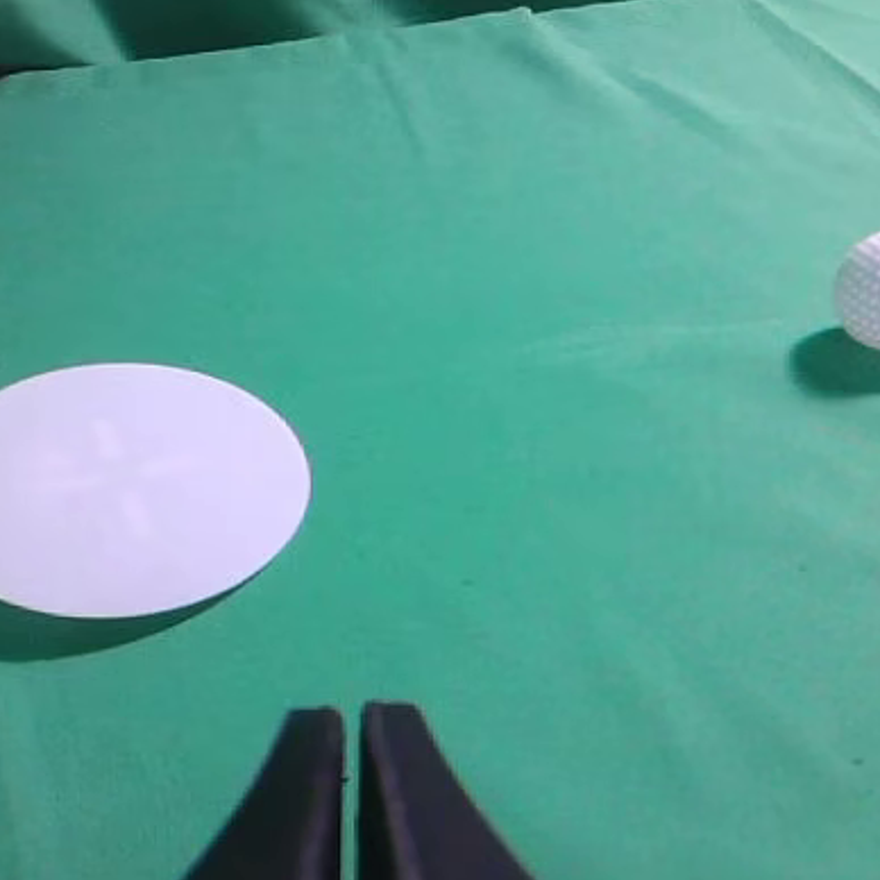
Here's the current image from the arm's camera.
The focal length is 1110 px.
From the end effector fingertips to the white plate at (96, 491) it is 0.24 meters.
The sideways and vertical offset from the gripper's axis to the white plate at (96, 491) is 0.08 meters left and 0.05 meters down.
